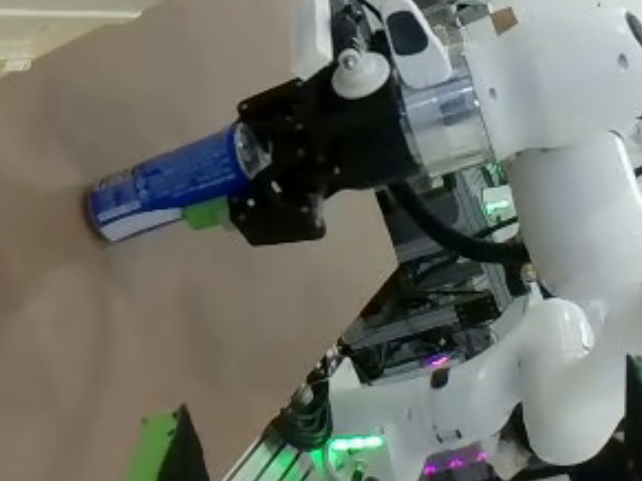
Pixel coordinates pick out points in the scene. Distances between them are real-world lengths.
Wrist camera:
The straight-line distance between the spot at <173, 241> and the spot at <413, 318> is two hundred nineteen centimetres.
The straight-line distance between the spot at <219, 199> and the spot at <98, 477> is twenty-three centimetres.
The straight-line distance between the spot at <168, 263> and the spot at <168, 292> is three centimetres.
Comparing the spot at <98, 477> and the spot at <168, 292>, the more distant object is the spot at <168, 292>.
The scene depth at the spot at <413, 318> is two hundred ninety centimetres.
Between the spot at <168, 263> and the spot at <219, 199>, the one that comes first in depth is the spot at <219, 199>.
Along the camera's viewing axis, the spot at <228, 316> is eighty-three centimetres out.
